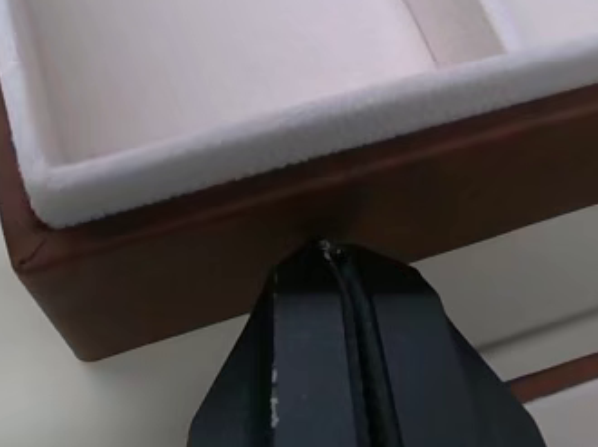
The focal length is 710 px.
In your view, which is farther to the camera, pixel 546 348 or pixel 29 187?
pixel 546 348

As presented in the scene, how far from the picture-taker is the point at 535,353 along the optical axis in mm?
120

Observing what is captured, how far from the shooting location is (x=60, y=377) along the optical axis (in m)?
0.113

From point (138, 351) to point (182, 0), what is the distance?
0.072 m

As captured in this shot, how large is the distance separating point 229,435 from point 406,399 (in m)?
0.016

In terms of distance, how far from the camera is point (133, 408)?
11.2 centimetres

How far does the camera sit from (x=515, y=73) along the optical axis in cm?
8.2

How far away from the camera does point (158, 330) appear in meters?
0.111

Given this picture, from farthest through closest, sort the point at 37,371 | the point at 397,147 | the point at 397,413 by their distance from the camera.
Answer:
the point at 37,371
the point at 397,147
the point at 397,413

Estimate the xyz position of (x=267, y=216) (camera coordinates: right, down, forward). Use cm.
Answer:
(-0.4, -0.1, 8.3)

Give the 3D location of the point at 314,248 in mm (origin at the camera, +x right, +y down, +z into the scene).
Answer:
(2, 3, 81)

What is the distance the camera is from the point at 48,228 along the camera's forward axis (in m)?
0.075

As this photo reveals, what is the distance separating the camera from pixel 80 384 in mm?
113

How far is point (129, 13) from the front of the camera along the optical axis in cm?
14.0

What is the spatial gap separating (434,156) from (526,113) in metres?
0.013

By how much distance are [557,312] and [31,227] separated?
88mm

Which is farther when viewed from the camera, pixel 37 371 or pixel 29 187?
pixel 37 371

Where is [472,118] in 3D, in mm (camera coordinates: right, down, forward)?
(20, -12, 84)

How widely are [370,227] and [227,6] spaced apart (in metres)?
0.070

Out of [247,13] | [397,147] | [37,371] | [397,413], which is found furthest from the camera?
[247,13]

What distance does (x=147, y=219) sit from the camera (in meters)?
0.077

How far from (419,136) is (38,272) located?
4.5 cm

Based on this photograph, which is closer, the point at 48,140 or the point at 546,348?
the point at 48,140
